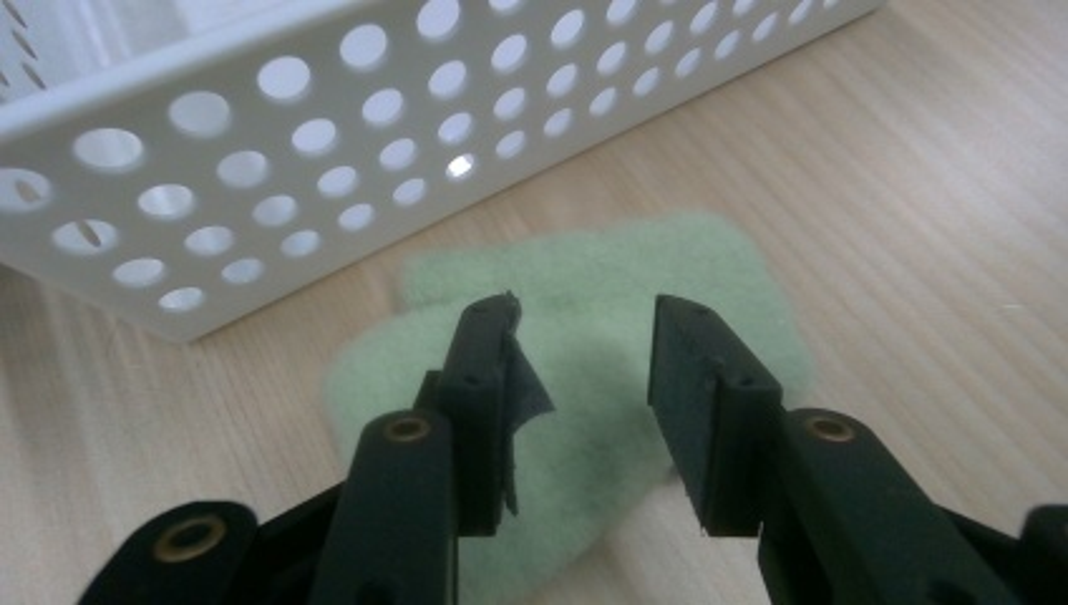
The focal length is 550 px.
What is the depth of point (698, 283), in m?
0.151
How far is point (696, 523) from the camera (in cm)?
13.1
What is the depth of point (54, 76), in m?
0.181
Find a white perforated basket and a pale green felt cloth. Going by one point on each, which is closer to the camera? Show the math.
White perforated basket: pixel (255, 165), depth ≈ 10.5 cm
Pale green felt cloth: pixel (605, 281), depth ≈ 15.3 cm
Comparison: 10.5 < 15.3
Closer to the camera: white perforated basket
